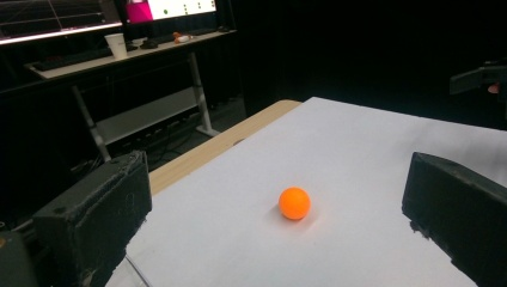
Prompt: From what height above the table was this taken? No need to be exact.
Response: It's 27 cm up.

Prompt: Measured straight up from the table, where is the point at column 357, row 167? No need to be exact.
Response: It's 0 cm up.

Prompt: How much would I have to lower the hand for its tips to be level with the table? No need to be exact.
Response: The tips are 20 cm up.

